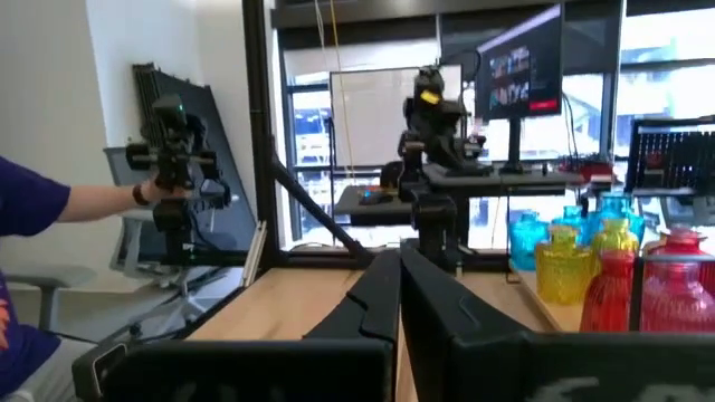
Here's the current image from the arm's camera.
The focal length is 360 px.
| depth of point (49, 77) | 2.48 meters |
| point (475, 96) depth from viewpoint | 1.59 meters |
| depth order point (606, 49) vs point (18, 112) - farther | point (606, 49) |
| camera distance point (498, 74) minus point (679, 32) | -1.58 meters |
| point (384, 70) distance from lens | 3.35 meters |
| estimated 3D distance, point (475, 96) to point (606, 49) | 2.39 meters |
